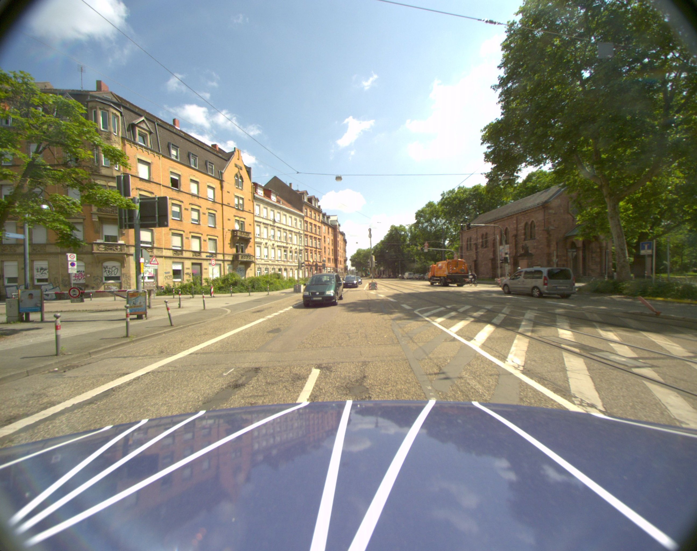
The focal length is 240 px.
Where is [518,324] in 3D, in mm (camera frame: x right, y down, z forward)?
(5608, 1524, 8167)

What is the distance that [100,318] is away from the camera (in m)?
11.1

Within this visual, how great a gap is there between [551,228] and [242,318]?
117 feet

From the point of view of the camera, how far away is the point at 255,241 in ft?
128

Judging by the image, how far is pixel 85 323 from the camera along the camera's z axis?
9867 mm

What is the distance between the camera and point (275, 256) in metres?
44.1

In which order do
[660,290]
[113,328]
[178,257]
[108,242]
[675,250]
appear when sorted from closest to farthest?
[113,328] → [660,290] → [108,242] → [178,257] → [675,250]

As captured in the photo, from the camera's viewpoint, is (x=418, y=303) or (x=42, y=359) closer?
(x=42, y=359)

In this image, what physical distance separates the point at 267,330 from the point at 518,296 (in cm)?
1683

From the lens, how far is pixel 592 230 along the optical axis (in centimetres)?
2092

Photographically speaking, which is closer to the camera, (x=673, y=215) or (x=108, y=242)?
(x=108, y=242)

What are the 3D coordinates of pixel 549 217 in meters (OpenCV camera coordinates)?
(24.19, -7.31, 29.69)

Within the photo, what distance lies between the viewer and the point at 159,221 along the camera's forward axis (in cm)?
991

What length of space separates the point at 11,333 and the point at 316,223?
5330 centimetres

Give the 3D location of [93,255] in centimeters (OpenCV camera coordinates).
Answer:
(-2296, -206, 2191)

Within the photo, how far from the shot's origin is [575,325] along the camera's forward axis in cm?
777

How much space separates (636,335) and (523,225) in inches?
1301

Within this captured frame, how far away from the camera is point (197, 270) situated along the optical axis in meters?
30.1

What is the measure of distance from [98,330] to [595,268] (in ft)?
148

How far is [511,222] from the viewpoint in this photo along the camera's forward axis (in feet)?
117

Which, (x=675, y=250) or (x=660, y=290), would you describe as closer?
(x=660, y=290)

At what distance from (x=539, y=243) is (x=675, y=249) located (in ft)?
131

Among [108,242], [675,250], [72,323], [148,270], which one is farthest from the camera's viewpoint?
[675,250]
